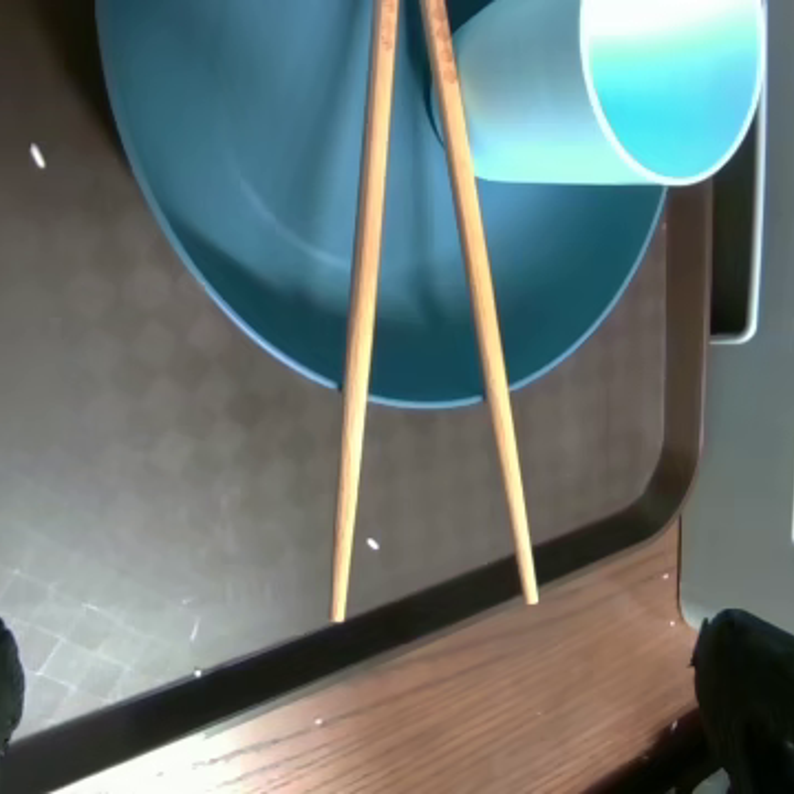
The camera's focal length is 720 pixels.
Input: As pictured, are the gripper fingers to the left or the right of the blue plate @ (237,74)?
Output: right
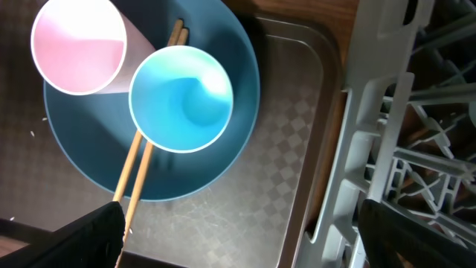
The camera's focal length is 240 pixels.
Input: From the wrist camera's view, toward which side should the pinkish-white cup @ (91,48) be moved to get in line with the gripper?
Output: right
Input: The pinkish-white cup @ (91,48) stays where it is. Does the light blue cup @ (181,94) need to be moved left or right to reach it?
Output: left
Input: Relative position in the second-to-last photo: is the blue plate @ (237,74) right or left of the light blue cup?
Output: left
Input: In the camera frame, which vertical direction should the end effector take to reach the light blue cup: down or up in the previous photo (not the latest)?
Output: up
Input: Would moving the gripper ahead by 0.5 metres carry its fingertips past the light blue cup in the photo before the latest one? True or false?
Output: true
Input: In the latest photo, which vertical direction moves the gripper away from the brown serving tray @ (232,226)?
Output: up
